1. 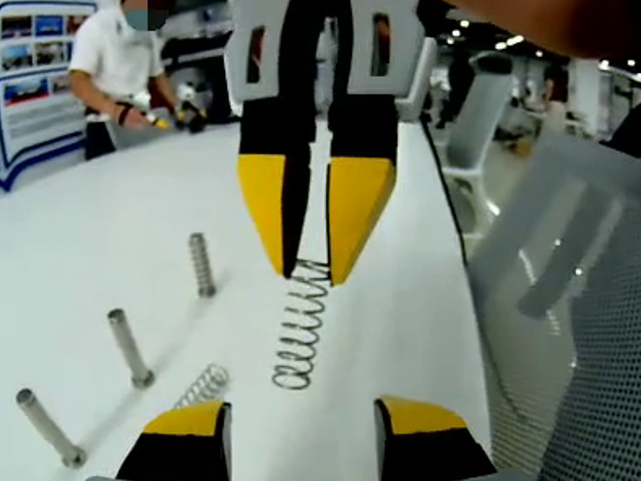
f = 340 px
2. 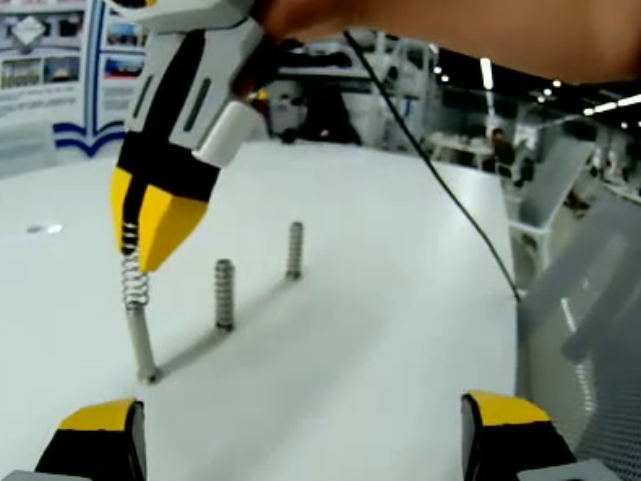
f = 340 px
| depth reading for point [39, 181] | 64.6 centimetres |
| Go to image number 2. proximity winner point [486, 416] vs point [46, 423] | point [486, 416] |
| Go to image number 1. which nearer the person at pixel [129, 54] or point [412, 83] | point [412, 83] |
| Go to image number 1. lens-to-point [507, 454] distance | 15.4 centimetres |
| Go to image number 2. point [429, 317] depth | 30.5 centimetres |
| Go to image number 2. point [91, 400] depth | 16.2 centimetres |
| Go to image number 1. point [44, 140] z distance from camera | 168.5 centimetres |
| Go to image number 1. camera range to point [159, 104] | 146.6 centimetres |
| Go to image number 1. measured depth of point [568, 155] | 23.0 centimetres |
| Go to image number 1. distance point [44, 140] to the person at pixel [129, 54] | 111.8 centimetres |
